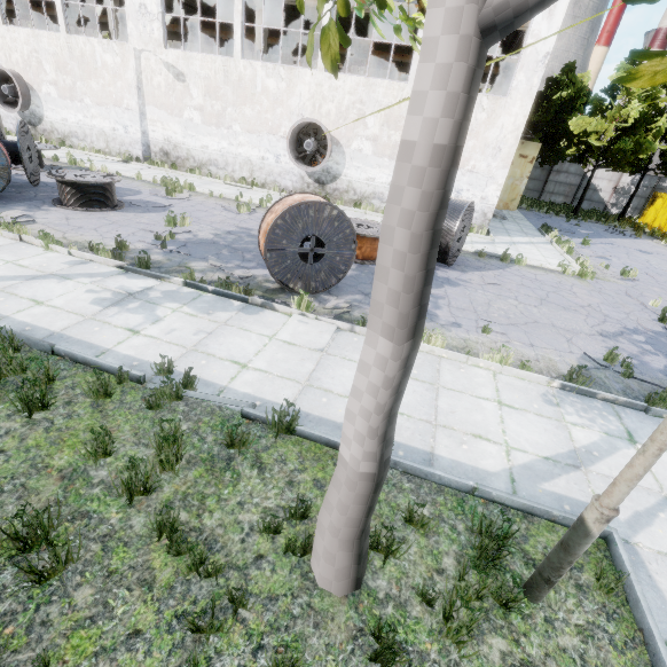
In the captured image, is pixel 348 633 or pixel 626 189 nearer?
pixel 348 633

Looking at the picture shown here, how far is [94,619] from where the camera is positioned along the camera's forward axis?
270 centimetres

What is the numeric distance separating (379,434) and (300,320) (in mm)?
5032

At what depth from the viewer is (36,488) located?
3.51 m

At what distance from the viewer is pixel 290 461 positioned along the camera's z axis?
4.28 metres

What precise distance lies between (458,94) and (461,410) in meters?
4.92

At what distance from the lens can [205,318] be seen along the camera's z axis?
6906 mm

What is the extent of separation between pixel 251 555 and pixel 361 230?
938 centimetres

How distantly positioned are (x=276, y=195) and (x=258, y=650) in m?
18.7

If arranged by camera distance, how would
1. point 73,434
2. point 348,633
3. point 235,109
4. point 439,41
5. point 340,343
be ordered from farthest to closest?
1. point 235,109
2. point 340,343
3. point 73,434
4. point 348,633
5. point 439,41

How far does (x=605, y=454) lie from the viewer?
5239 mm

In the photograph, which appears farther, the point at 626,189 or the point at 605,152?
the point at 626,189

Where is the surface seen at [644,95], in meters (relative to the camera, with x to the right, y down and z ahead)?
(20.97, -15.98, 25.43)

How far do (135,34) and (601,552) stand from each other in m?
25.2

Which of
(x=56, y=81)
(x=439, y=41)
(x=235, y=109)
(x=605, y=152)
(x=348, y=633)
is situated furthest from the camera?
(x=605, y=152)

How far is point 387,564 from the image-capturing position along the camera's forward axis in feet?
11.1

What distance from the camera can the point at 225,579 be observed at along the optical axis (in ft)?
10.1

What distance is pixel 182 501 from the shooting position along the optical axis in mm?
3633

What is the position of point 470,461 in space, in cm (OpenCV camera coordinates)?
(177, 166, 472)

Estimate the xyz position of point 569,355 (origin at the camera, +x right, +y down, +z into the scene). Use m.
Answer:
(5.00, 0.49, 7.83)

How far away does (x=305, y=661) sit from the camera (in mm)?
2669

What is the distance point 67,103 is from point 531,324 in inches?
1025
